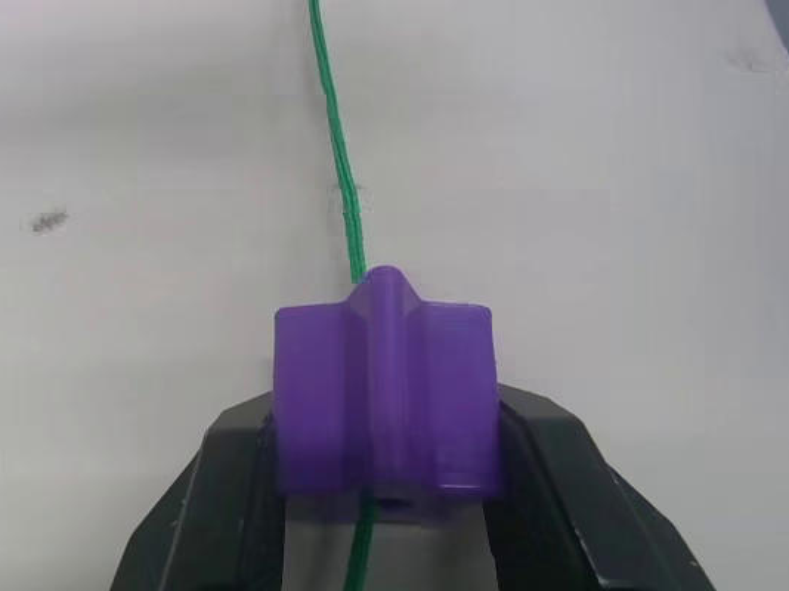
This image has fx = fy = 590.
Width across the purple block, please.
About 3.0 centimeters
